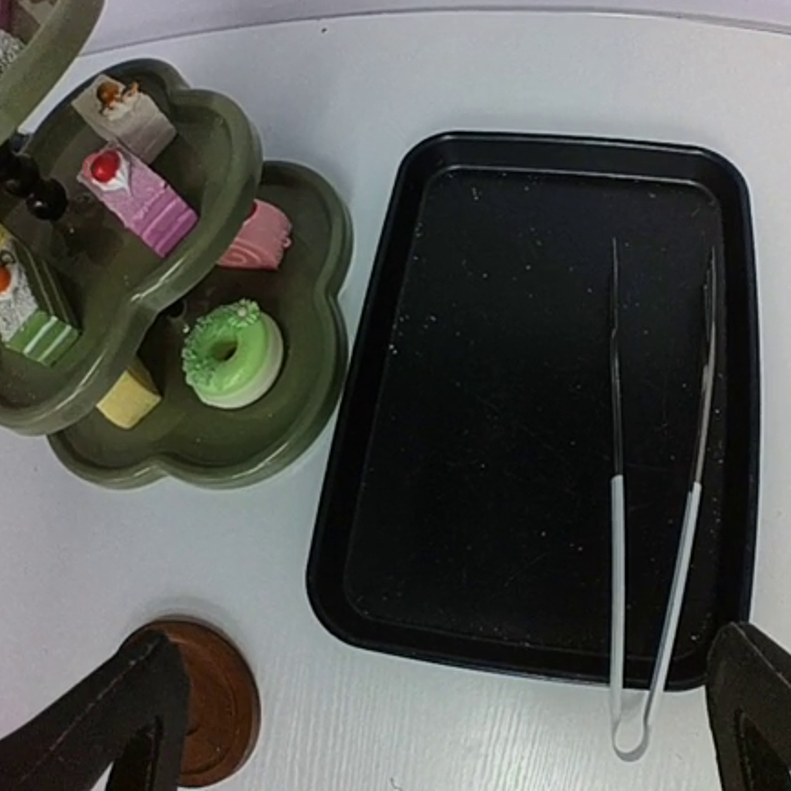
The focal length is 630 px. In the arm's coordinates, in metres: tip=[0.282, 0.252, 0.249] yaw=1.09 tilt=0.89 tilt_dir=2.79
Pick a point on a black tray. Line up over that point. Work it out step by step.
Black tray: pixel (461, 548)
Going straight down, the gripper lands at: (524, 633)
Gap right in the picture ≈ -0.035 m
Gap up in the picture ≈ 0.049 m
Picture right, in the arm's axes = (cos(yaw), sin(yaw)) = (cos(1.09), sin(1.09)) = (0.462, 0.887)
Picture up, in the arm's axes = (-sin(yaw), cos(yaw)) = (-0.887, 0.462)
Move = gap right × picture right + gap up × picture up = -0.035 × (0.462, 0.887) + 0.049 × (-0.887, 0.462) = (-0.060, -0.008) m
New position = tip + move = (0.282, 0.252) + (-0.060, -0.008) = (0.222, 0.244) m
Length of the move = √((-0.060)² + (-0.008)²) = 0.061 m
Lined up before moving (within 0.02 m)? 0.061 ≥ 0.02, so no
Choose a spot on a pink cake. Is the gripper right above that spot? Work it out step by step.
Pink cake: pixel (148, 207)
Going straight down, the gripper lands at: (524, 633)
Gap right in the picture ≈ -0.151 m
Gap up in the picture ≈ 0.179 m
Picture right, in the arm's axes = (cos(yaw), sin(yaw)) = (cos(1.09), sin(1.09)) = (0.462, 0.887)
Picture up, in the arm's axes = (-sin(yaw), cos(yaw)) = (-0.887, 0.462)
Move = gap right × picture right + gap up × picture up = -0.151 × (0.462, 0.887) + 0.179 × (-0.887, 0.462) = (-0.229, -0.051) m
New position = tip + move = (0.282, 0.252) + (-0.229, -0.051) = (0.053, 0.201) m
Length of the move = √((-0.229)² + (-0.051)²) = 0.235 m
Lined up (within 0.02 m)? 0.235 ≥ 0.02, so no
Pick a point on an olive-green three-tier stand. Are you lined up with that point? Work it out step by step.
Olive-green three-tier stand: pixel (137, 298)
Going straight down, the gripper lands at: (524, 633)
Gap right in the picture ≈ -0.161 m
Gap up in the picture ≈ 0.144 m
Picture right, in the arm's axes = (cos(yaw), sin(yaw)) = (cos(1.09), sin(1.09)) = (0.462, 0.887)
Picture up, in the arm's axes = (-sin(yaw), cos(yaw)) = (-0.887, 0.462)
Move = gap right × picture right + gap up × picture up = -0.161 × (0.462, 0.887) + 0.144 × (-0.887, 0.462) = (-0.202, -0.076) m
New position = tip + move = (0.282, 0.252) + (-0.202, -0.076) = (0.080, 0.176) m
Length of the move = √((-0.202)² + (-0.076)²) = 0.216 m
Lined up (within 0.02 m)? 0.216 ≥ 0.02, so no
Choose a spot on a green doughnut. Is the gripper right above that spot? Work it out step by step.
Green doughnut: pixel (234, 351)
Going straight down, the gripper lands at: (524, 633)
Gap right in the picture ≈ -0.180 m
Gap up in the picture ≈ 0.177 m
Picture right, in the arm's axes = (cos(yaw), sin(yaw)) = (cos(1.09), sin(1.09)) = (0.462, 0.887)
Picture up, in the arm's axes = (-sin(yaw), cos(yaw)) = (-0.887, 0.462)
Move = gap right × picture right + gap up × picture up = -0.180 × (0.462, 0.887) + 0.177 × (-0.887, 0.462) = (-0.240, -0.078) m
New position = tip + move = (0.282, 0.252) + (-0.240, -0.078) = (0.042, 0.174) m
Length of the move = √((-0.240)² + (-0.078)²) = 0.252 m
Lined up (within 0.02 m)? 0.252 ≥ 0.02, so no
